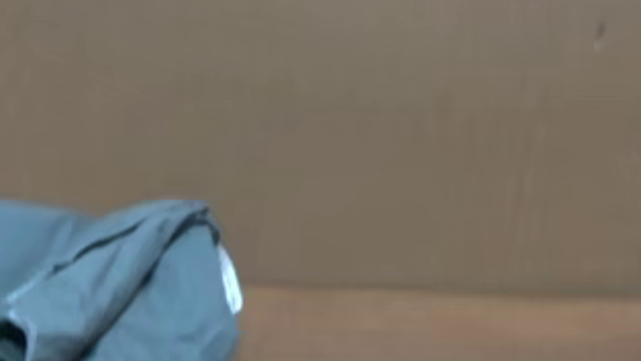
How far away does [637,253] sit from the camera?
670 millimetres

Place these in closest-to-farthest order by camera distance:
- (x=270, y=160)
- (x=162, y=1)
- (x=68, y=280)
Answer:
(x=68, y=280), (x=162, y=1), (x=270, y=160)

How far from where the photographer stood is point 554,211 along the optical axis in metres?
0.648

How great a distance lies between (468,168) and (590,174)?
119 mm

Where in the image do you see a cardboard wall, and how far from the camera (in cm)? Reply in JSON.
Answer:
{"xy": [464, 60], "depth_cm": 59.7}

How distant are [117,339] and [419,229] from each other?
1.137ft

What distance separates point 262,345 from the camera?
21.00 inches

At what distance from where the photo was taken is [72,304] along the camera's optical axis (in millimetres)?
340

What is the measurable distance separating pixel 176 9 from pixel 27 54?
13.3 cm

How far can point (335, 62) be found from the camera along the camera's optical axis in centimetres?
58.9

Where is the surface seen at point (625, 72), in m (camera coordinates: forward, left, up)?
(0.612, -0.273, 0.096)

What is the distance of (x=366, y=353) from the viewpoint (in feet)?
1.753

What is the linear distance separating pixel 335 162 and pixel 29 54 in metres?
0.281

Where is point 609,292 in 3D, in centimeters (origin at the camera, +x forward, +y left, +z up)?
(68.1, -29.7, -11.6)

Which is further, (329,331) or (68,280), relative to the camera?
(329,331)

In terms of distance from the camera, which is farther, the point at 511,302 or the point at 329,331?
the point at 511,302

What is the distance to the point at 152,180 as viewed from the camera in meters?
0.609

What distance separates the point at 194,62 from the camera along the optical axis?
0.580 metres
